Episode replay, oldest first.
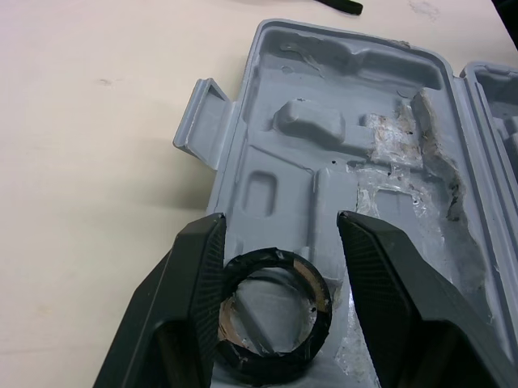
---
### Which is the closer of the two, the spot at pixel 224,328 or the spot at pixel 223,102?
The spot at pixel 224,328.

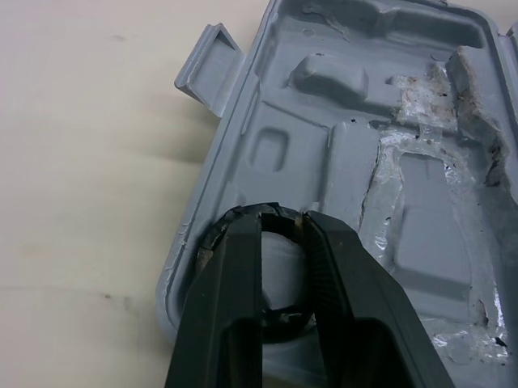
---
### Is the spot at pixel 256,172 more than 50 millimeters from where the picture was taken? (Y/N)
Y.

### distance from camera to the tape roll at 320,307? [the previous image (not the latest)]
112 millimeters.

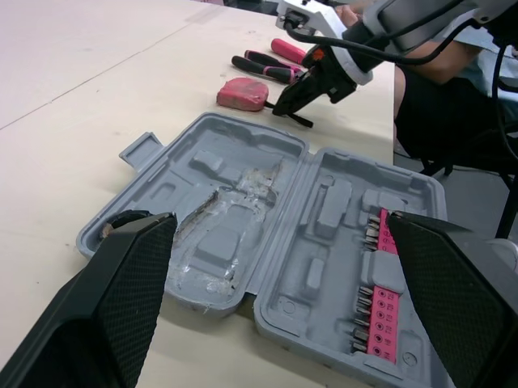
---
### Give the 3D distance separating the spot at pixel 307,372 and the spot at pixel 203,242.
108 millimeters.

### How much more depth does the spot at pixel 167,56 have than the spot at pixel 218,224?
244 millimeters.

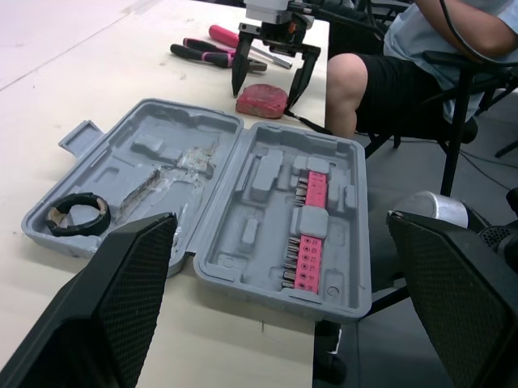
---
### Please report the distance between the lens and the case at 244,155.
299 millimeters.

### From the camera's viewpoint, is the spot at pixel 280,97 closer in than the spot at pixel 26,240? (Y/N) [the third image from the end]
N.

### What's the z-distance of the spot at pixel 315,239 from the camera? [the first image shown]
131 millimeters.

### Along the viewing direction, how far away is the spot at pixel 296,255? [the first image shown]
123 millimeters.

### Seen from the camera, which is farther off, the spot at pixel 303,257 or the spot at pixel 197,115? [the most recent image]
The spot at pixel 197,115.

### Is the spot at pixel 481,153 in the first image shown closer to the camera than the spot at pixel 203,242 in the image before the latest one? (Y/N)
Y.

